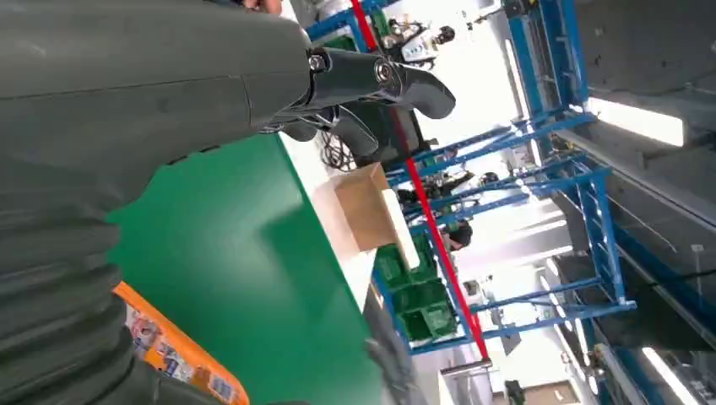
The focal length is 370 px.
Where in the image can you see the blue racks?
[557,124]

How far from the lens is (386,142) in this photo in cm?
202.8
